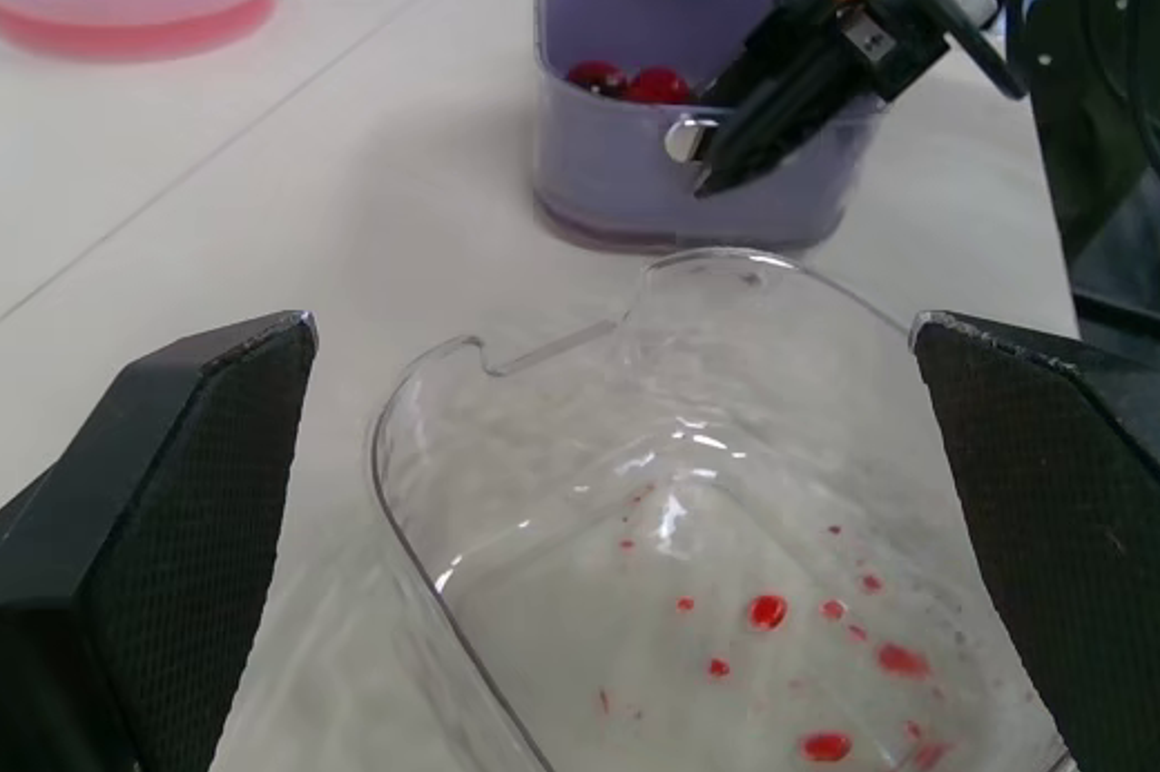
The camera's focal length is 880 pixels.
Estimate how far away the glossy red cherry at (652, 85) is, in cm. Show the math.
Real size ≈ 2.8 cm
Endpoints: (630, 85), (688, 85)
Apparent size = 688 − 630 = 58 px
Depth = focal length × real size ÷ apparent size = 880 × 2.8 ÷ 58 = 42.5 cm
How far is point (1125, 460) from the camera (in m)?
0.066
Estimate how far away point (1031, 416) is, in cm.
7.9
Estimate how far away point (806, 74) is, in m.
0.299
